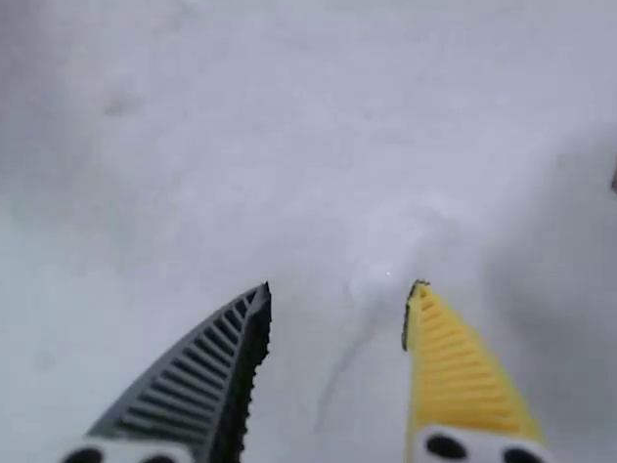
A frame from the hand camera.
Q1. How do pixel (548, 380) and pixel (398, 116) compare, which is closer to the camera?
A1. Pixel (398, 116)

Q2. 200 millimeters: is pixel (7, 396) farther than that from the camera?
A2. Yes

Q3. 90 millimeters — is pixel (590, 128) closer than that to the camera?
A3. No

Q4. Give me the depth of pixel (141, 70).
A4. 164 millimeters

